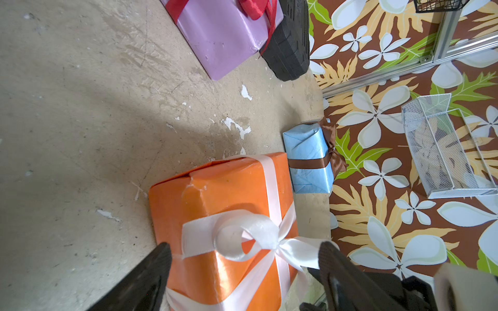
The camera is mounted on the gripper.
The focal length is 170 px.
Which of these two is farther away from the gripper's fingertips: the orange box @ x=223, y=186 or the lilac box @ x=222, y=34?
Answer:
the lilac box
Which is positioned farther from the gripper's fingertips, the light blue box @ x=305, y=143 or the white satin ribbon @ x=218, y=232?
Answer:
the light blue box
